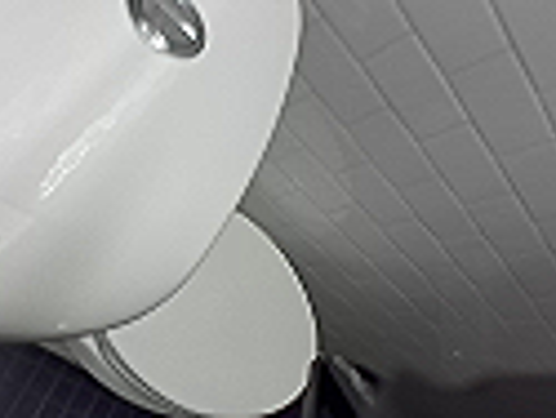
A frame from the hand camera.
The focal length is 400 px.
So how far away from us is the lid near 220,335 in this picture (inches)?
About 26.5 inches from the camera.
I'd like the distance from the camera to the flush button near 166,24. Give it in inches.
That's 10.7 inches.
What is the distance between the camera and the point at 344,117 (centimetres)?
The depth is 60.1 centimetres.
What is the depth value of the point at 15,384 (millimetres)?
The depth is 809 millimetres.
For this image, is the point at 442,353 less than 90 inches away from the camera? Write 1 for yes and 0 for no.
1
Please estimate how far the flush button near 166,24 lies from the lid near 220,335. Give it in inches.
They're about 20.8 inches apart.
